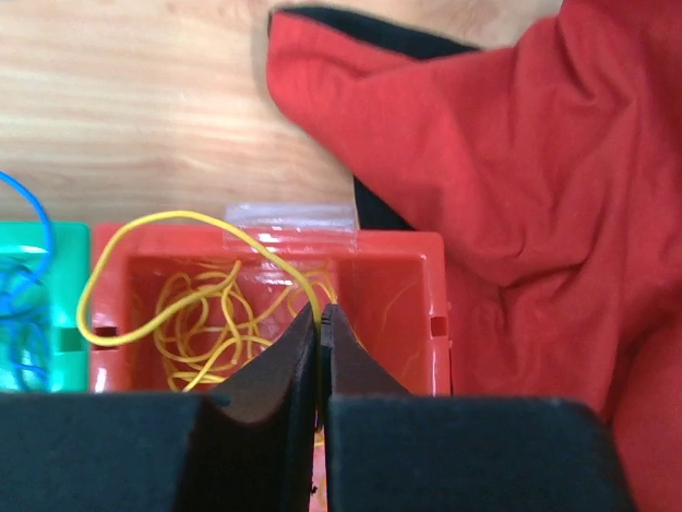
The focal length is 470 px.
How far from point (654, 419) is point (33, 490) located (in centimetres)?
24.6

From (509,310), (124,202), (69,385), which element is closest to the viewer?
(69,385)

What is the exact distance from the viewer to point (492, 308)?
0.248 m

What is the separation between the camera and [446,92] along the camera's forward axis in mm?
228

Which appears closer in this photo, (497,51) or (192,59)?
(192,59)

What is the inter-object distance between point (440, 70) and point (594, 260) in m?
0.116

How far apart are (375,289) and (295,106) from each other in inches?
3.77

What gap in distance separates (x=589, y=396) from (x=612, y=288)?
5.6 centimetres

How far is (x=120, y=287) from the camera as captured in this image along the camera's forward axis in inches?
5.60

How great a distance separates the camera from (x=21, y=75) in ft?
0.689

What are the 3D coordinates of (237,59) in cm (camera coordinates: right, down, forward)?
(-5.3, -10.1, 23.9)

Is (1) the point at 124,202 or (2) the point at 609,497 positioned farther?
(1) the point at 124,202

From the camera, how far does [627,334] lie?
0.246 m

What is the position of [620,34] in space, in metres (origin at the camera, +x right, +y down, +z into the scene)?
(0.141, -0.112, 0.234)

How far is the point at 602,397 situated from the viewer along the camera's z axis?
22.6 cm

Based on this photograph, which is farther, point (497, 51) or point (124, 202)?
point (497, 51)

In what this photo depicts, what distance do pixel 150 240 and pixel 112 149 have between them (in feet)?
0.325

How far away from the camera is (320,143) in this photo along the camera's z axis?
247 mm

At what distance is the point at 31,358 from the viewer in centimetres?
19.7

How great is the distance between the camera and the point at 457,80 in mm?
238

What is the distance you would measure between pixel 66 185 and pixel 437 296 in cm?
17.2

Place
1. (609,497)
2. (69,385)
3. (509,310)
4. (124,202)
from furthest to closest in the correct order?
(509,310) → (124,202) → (69,385) → (609,497)

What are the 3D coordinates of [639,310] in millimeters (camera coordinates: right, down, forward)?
(161, 29, 250)
